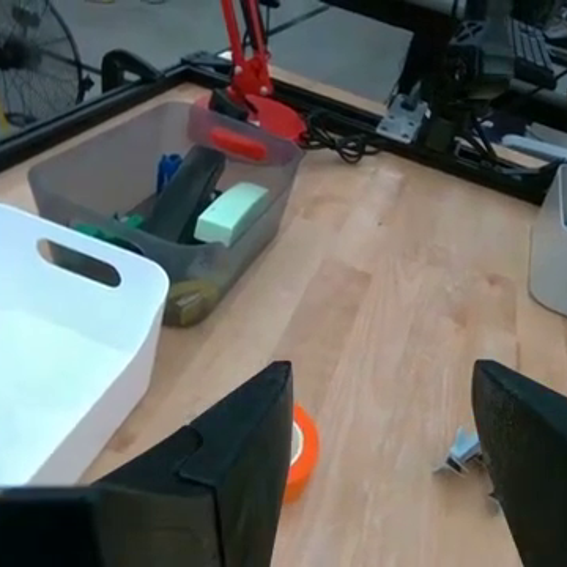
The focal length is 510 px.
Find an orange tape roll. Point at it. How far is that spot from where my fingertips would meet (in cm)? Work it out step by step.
Where the fingertips would meet: at (380, 378), depth ≈ 11.0 cm
Orange tape roll: at (306, 433), depth ≈ 30.0 cm
Ahead = object depth − fingertip depth = 30.0 − 11.0 = 19.0 cm
Right of the fingertips ≈ -2.6 cm
Down from the fingertips ≈ 6.6 cm
Total distance = √(ahead² + right² + down²) = √(19.0² + (-2.6)² + 6.6²) = 20.3 cm
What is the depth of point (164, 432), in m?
0.307
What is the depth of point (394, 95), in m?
0.822
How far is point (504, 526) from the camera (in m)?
0.312
